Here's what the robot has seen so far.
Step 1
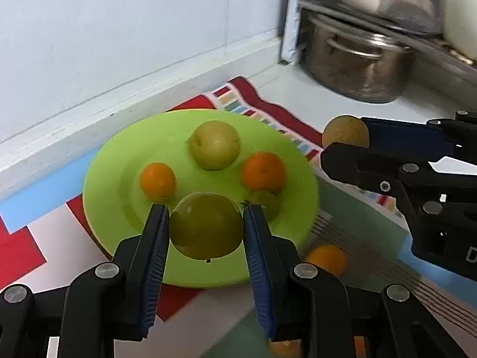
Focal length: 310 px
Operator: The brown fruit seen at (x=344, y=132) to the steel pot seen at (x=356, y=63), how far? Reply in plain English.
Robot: Best guess: 32.1 centimeters.
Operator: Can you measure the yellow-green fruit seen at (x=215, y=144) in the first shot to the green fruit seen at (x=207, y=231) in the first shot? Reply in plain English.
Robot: Best guess: 18.7 centimeters.
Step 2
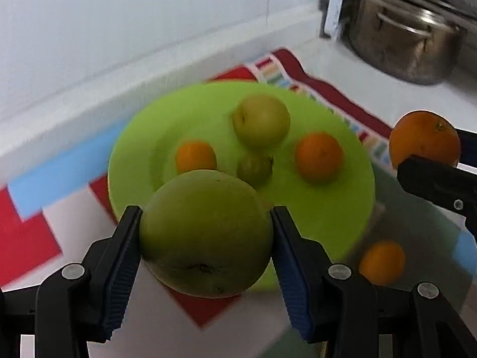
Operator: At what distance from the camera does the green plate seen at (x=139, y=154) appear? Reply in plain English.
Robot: 25.7 centimeters, roughly.
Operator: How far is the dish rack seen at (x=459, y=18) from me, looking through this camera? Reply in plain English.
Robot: Roughly 27.5 centimeters from the viewpoint.
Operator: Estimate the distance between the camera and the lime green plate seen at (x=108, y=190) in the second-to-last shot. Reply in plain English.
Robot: 27.5 centimeters from the camera.
